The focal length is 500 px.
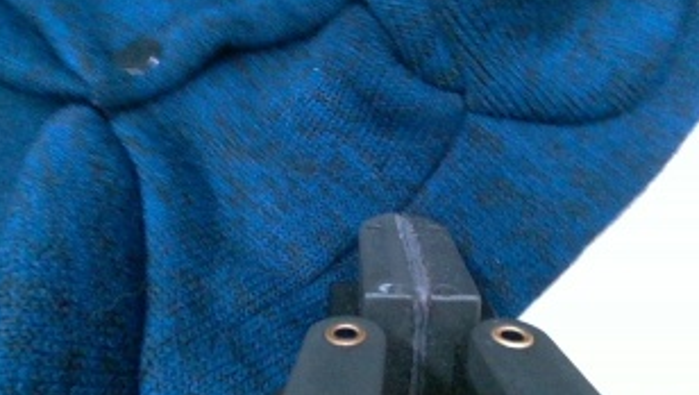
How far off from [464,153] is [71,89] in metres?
0.101

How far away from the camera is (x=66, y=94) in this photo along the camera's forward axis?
129mm

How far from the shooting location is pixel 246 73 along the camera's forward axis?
0.440 feet

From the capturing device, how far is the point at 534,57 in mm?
115

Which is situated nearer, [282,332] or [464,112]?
[282,332]

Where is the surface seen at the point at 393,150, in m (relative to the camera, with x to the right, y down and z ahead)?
(0.010, -0.011, 0.116)

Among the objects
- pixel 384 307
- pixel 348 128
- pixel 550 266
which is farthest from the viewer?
pixel 348 128

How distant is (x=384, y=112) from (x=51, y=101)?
0.295 feet

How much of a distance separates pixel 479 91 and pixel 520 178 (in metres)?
0.024

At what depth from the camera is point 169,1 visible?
143 millimetres

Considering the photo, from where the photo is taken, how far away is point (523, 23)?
116 millimetres

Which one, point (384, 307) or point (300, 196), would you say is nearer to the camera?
point (384, 307)

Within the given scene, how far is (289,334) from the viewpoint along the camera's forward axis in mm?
95

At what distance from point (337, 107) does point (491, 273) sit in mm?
53

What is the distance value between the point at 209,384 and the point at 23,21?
4.64 inches

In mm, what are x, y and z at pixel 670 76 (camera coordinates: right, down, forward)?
(76, -29, 117)

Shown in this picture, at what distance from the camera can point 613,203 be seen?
0.338 ft

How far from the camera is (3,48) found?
5.26 inches

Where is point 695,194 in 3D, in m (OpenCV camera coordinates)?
(0.092, -0.001, 0.130)

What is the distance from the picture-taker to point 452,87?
0.119 m

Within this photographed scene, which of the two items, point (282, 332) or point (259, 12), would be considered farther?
point (259, 12)

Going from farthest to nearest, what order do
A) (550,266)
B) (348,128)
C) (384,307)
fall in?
(348,128) → (550,266) → (384,307)
